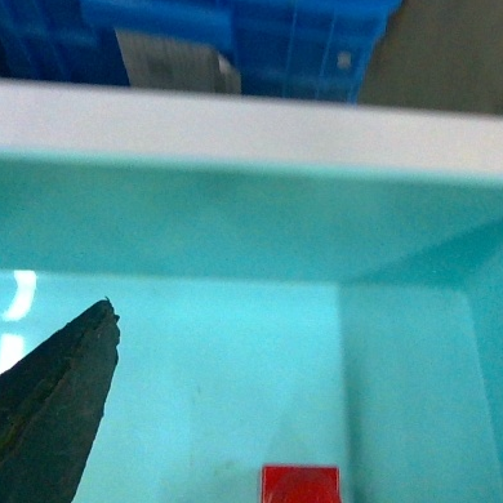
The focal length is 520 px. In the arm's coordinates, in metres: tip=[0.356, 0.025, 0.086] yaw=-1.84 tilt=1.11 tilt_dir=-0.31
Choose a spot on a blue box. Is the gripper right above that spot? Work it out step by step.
Blue box: at (350, 319)
Where the gripper would land: (276, 449)
Offset right in the image: about 0.037 m
Offset up in the image: about 0.064 m
Image right, in the arm's axes = (cos(yaw), sin(yaw)) = (cos(-1.84), sin(-1.84)) = (-0.266, -0.964)
Image up, in the arm's axes = (-sin(yaw), cos(yaw)) = (0.964, -0.266)
Move = offset right * image right + offset up * image up = 0.037 * (-0.266, -0.964) + 0.064 * (0.964, -0.266) = (0.052, -0.053) m
Target = tip + move = (0.356, 0.025) + (0.052, -0.053) = (0.408, -0.028) m
Distance to move = sqrt(0.052^2 + (-0.053)^2) = 0.074 m
Lined up (within 0.02 m)? 0.074 >= 0.02, so no
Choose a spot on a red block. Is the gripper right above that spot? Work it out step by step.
Red block: at (295, 483)
Where the gripper would land: (276, 449)
Offset right in the image: about 0.008 m
Offset up in the image: about -0.017 m
Image right, in the arm's axes = (cos(yaw), sin(yaw)) = (cos(-1.84), sin(-1.84)) = (-0.266, -0.964)
Image up, in the arm's axes = (-sin(yaw), cos(yaw)) = (0.964, -0.266)
Move = offset right * image right + offset up * image up = 0.008 * (-0.266, -0.964) + (-0.017) * (0.964, -0.266) = (-0.019, -0.003) m
Target = tip + move = (0.356, 0.025) + (-0.019, -0.003) = (0.337, 0.022) m
Distance to move = sqrt((-0.019)^2 + (-0.003)^2) = 0.019 m
Lined up (within 0.02 m)? 0.019 < 0.02, so yes
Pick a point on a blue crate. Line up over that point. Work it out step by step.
Blue crate: at (54, 0)
Where the gripper would land: (276, 449)
Offset right in the image: about -0.164 m
Offset up in the image: about 0.275 m
Image right, in the arm's axes = (cos(yaw), sin(yaw)) = (cos(-1.84), sin(-1.84)) = (-0.266, -0.964)
Image up, in the arm's axes = (-sin(yaw), cos(yaw)) = (0.964, -0.266)
Move = offset right * image right + offset up * image up = -0.164 * (-0.266, -0.964) + 0.275 * (0.964, -0.266) = (0.309, 0.085) m
Target = tip + move = (0.356, 0.025) + (0.309, 0.085) = (0.665, 0.110) m
Distance to move = sqrt(0.309^2 + 0.085^2) = 0.320 m
Lined up before the move (within 0.02 m)? 0.320 >= 0.02, so no
